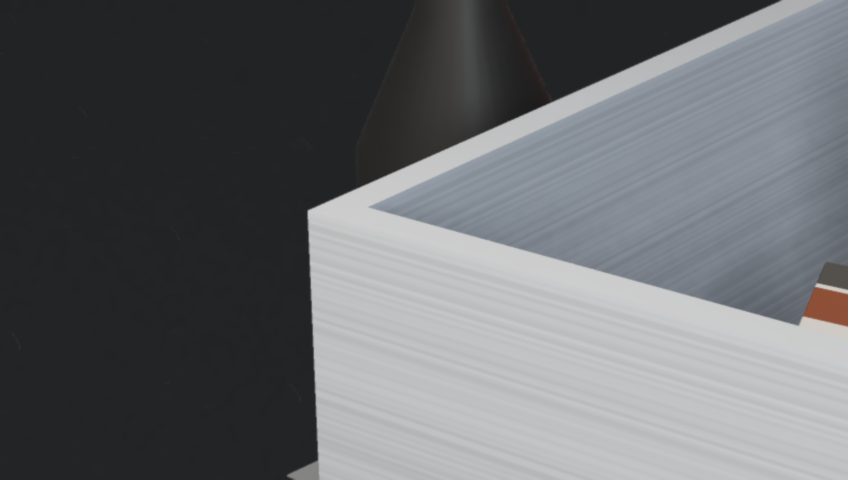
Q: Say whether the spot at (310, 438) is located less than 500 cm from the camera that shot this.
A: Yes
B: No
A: A
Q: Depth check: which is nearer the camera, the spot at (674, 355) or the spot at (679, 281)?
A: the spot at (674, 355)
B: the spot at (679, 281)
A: A
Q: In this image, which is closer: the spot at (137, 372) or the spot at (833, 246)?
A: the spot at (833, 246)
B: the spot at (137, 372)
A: A
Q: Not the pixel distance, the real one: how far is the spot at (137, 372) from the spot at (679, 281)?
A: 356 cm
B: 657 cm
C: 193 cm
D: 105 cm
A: C
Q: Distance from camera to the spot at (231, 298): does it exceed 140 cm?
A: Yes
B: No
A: A
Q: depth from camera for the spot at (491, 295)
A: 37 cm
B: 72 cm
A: B
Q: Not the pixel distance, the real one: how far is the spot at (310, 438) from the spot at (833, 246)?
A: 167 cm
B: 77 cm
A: A
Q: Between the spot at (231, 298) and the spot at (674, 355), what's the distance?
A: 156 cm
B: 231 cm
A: B
